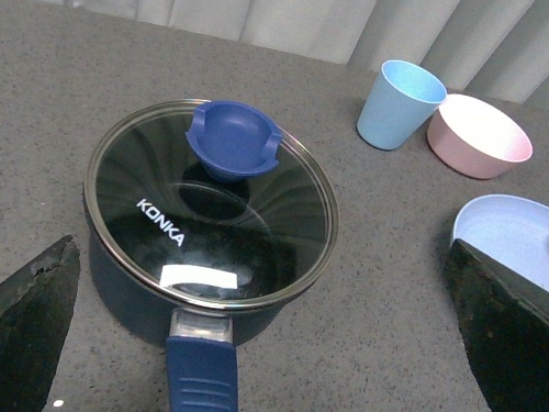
**Question:** 20cm forward along the gripper axis — would that still leave it short of the lid located at column 188, row 219? Reply YES or NO.
**Answer:** NO

**Question:** For alignment with the lid located at column 188, row 219, would you move the gripper left or right?
**Answer:** left

